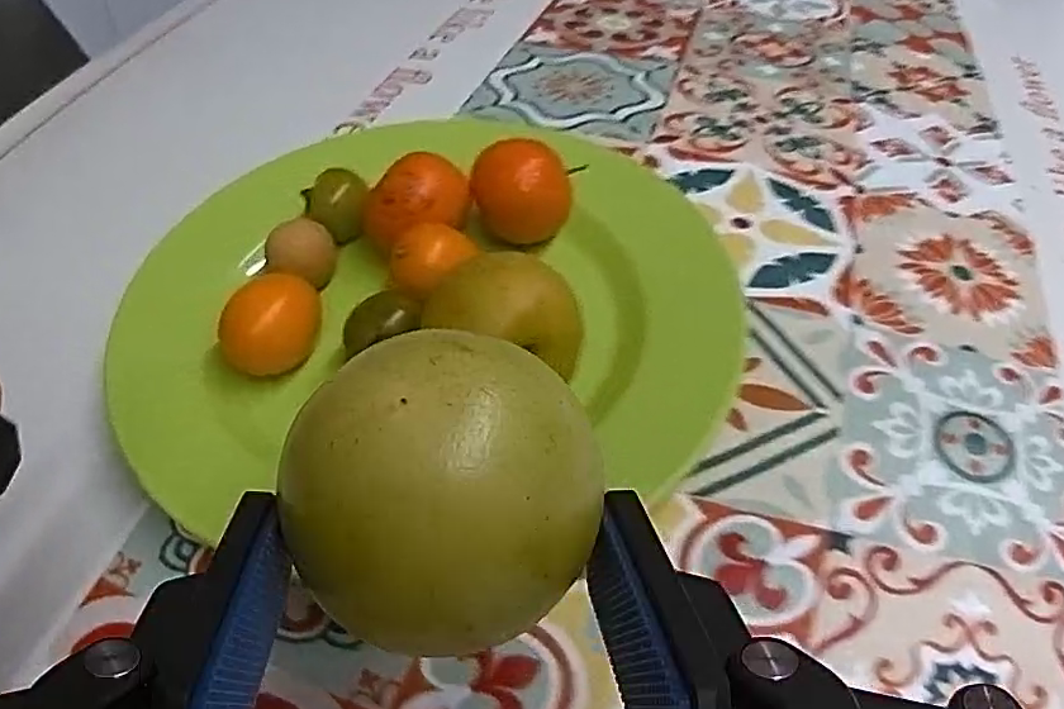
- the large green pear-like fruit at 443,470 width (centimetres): 4.7
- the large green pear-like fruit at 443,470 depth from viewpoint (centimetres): 9.8
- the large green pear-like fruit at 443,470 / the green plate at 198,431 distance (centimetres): 16.0
